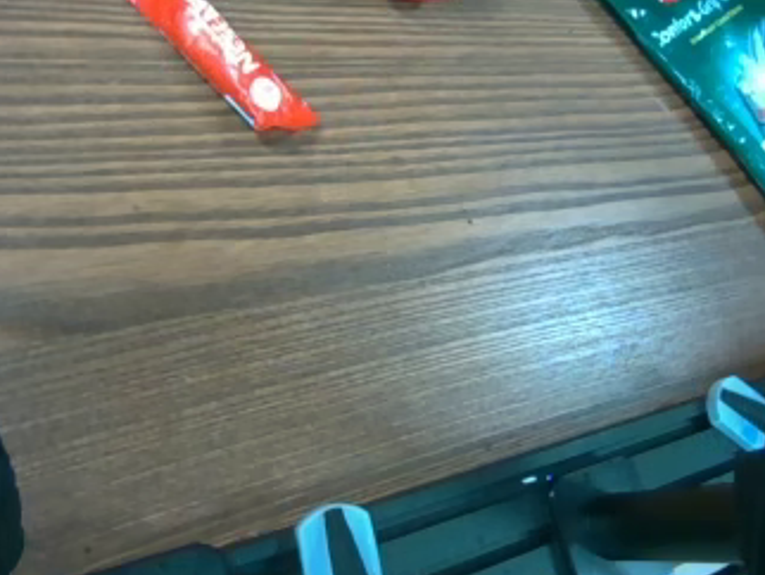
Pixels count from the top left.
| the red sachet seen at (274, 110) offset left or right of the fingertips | Left 49 millimeters |
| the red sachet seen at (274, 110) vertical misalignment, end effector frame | Down 39 millimeters |
